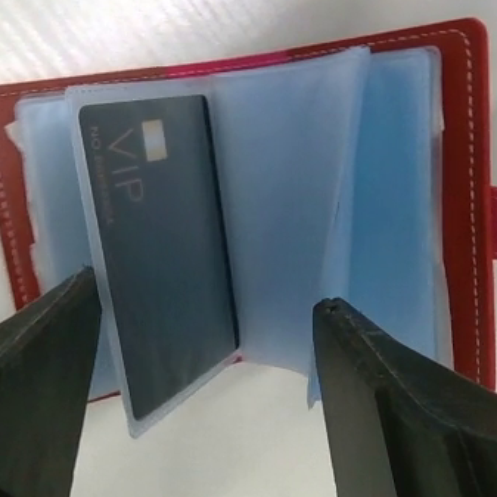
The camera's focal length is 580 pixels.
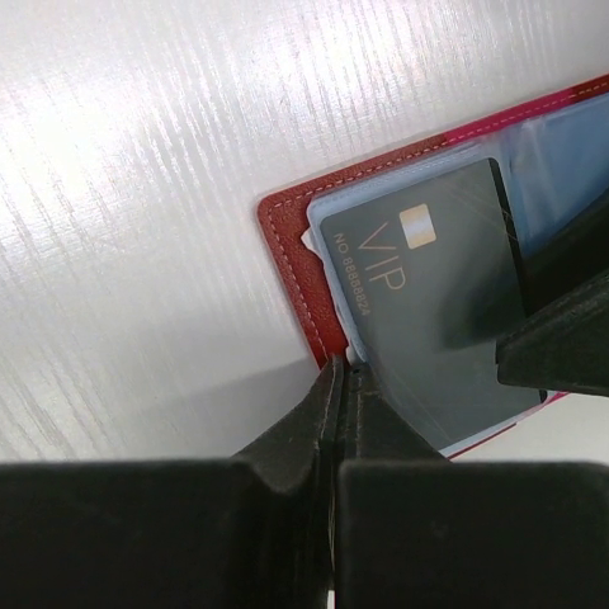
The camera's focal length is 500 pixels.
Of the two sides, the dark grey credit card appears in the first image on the left.
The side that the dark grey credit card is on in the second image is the right.
